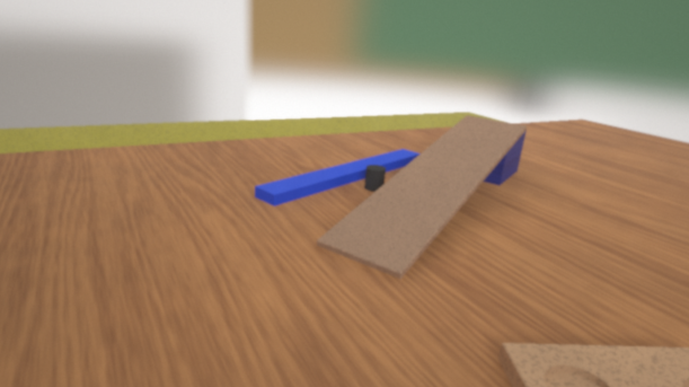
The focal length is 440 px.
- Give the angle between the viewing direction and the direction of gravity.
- 69 deg.
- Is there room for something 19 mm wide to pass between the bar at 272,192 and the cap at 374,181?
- No.
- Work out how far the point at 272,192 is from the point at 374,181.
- 82 mm.
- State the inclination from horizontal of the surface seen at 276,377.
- 0 deg.
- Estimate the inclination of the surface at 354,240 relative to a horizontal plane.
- 12 deg.
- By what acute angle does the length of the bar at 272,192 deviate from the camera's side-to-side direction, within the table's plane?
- 48 deg.
